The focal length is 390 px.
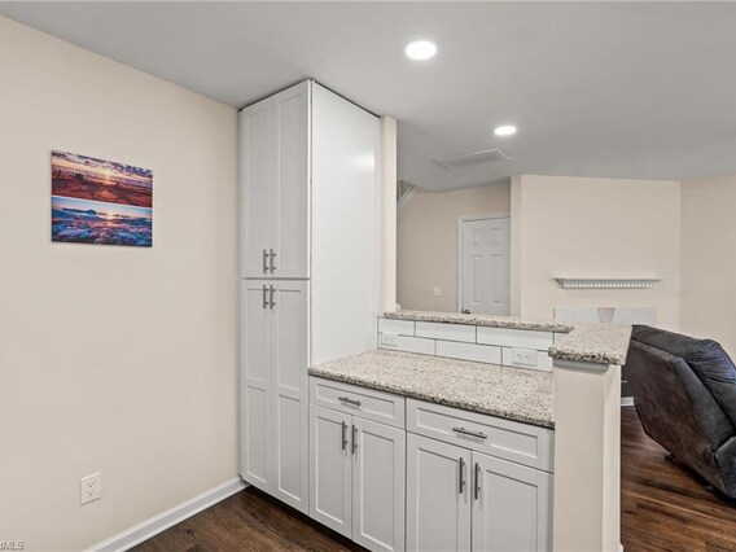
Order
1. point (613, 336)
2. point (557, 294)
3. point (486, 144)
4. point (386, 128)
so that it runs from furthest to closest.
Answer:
1. point (557, 294)
2. point (486, 144)
3. point (386, 128)
4. point (613, 336)

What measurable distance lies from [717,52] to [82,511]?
3735 millimetres

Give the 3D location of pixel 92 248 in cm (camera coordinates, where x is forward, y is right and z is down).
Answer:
(193, -133, -14)

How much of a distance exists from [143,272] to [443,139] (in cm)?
231

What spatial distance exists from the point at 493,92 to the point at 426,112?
458mm

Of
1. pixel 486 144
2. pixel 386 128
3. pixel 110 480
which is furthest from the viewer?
pixel 486 144

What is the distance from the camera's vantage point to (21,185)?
1715 mm

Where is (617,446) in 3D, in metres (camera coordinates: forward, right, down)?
(1.65, 1.09, 0.74)

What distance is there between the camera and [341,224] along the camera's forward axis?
2.35m

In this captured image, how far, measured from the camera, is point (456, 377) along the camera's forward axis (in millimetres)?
1934

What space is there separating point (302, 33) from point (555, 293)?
3742 millimetres

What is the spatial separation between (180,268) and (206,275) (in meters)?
0.16

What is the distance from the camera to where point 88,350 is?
1.92 metres

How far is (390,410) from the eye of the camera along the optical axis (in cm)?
180

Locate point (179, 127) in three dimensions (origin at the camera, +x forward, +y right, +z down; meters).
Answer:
(2.27, -1.08, -0.85)

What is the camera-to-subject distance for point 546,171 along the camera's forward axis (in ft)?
13.4

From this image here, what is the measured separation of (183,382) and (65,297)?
29.7 inches

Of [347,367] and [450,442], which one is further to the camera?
[347,367]

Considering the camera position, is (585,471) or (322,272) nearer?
(585,471)

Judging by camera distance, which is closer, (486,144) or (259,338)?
(259,338)

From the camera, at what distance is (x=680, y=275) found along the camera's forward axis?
4.33 m

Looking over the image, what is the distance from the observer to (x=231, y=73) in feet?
6.89

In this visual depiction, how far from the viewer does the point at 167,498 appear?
7.21 ft
